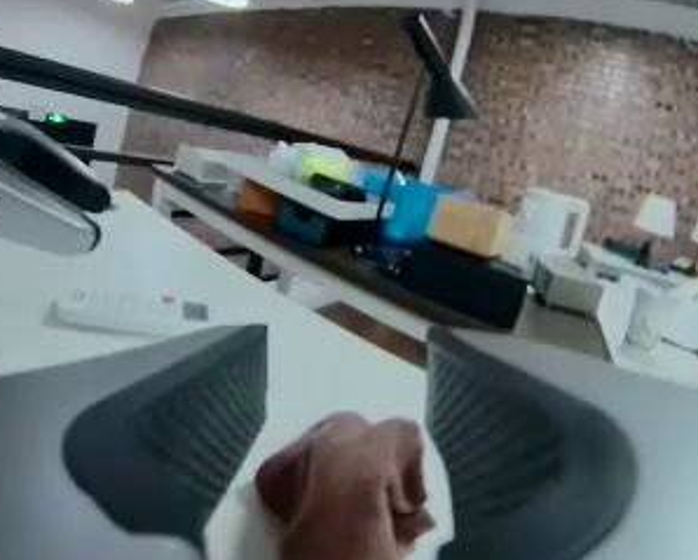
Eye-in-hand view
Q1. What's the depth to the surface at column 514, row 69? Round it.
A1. 7 feet.

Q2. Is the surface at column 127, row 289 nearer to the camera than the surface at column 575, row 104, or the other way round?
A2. The surface at column 127, row 289.

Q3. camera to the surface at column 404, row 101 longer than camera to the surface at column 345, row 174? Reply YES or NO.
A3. YES.

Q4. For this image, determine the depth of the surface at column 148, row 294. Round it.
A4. 1 foot.

